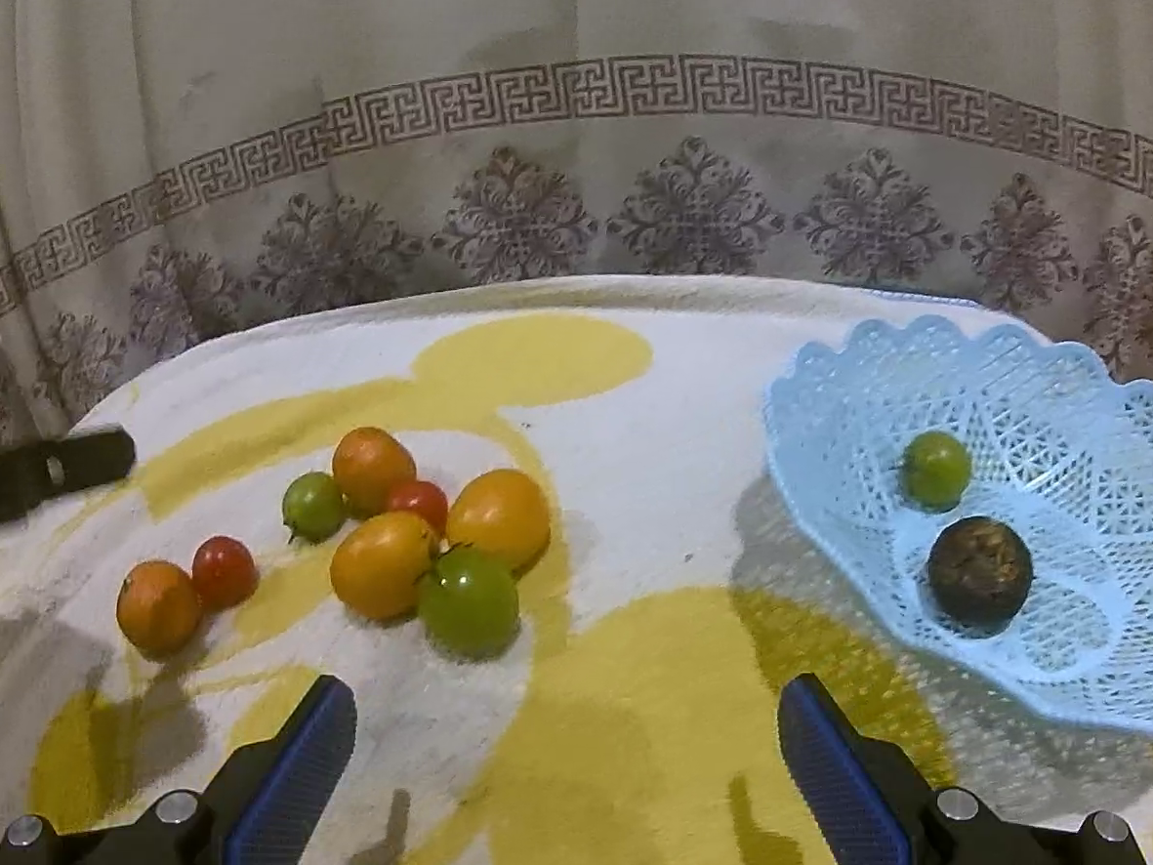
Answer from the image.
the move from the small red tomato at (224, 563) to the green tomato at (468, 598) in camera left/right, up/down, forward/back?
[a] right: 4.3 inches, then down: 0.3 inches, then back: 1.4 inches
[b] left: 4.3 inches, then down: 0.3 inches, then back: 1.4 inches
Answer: [a]
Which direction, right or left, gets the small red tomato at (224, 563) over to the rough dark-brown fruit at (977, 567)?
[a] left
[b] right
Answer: [b]
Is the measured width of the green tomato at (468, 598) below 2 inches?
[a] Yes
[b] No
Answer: [a]
